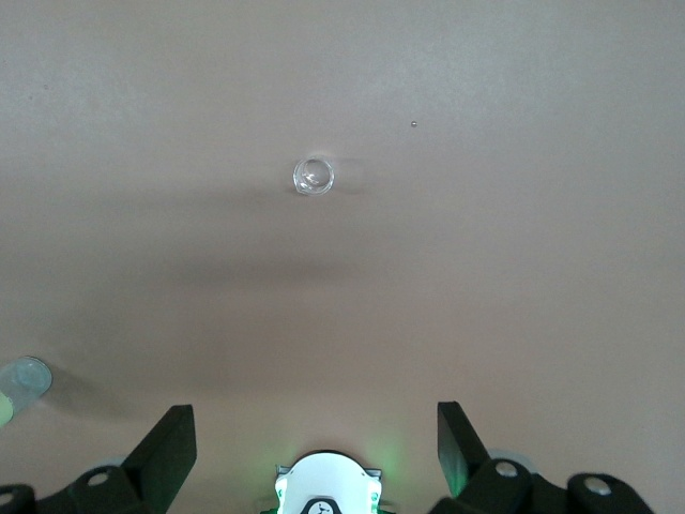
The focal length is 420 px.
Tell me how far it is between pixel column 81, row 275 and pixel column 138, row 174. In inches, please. 7.7 inches
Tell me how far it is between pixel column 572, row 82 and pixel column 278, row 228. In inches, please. 17.2 inches
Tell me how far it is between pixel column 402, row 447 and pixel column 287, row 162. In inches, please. 20.3 inches
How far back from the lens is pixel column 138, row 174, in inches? 23.3 inches
